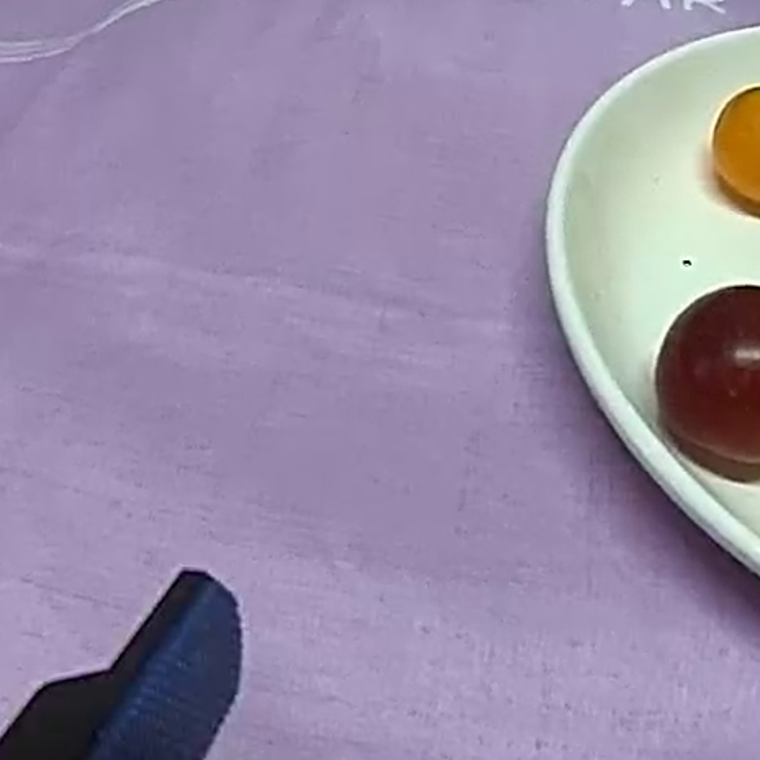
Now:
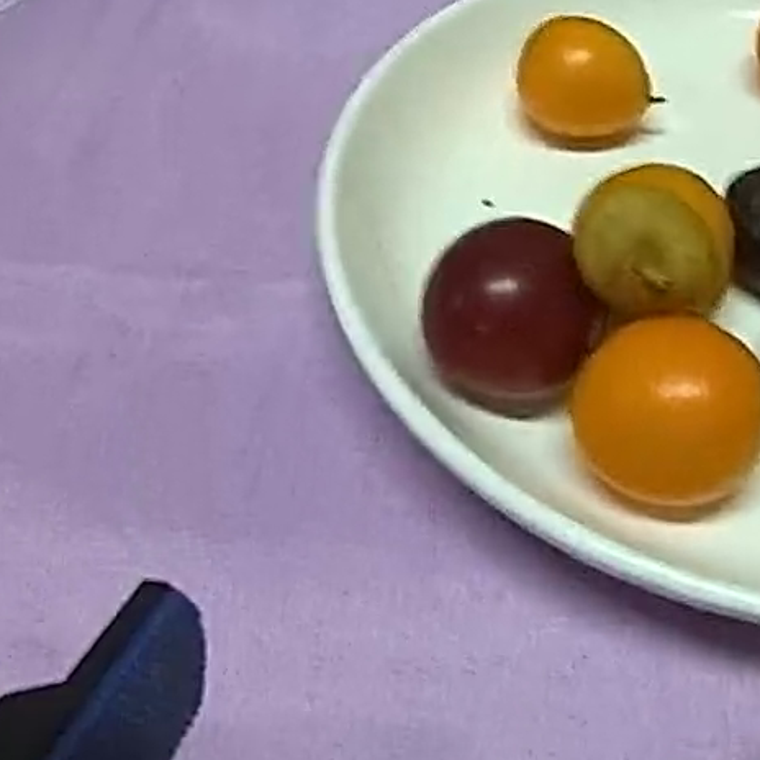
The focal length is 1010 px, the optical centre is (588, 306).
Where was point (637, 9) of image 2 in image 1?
out of view
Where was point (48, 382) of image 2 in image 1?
[239, 398]
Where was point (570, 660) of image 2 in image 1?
out of view
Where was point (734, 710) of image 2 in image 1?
out of view
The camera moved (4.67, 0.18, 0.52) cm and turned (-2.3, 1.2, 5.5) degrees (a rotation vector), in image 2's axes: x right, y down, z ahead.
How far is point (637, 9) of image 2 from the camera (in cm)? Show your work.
In image 1: out of view, so can't triangulate
Depth by eye ≈ 32.4 cm
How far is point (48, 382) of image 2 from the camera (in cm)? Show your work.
In image 1: (239, 398)
Lens distortion: too large to triangulate
Depth by eye ≈ 21.9 cm
